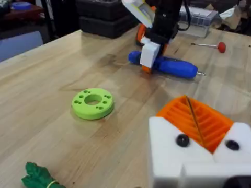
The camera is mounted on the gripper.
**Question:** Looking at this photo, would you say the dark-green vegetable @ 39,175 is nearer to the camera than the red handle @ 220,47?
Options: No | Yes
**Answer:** Yes

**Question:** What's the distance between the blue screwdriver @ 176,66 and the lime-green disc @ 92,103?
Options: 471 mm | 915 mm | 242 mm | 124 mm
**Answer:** 242 mm

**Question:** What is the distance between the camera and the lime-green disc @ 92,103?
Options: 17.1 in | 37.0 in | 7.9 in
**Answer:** 17.1 in

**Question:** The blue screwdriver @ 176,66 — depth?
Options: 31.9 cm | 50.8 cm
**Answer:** 50.8 cm

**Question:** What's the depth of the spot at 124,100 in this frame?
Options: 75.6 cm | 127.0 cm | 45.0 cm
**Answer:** 45.0 cm

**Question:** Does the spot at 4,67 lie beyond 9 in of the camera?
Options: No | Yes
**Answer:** Yes

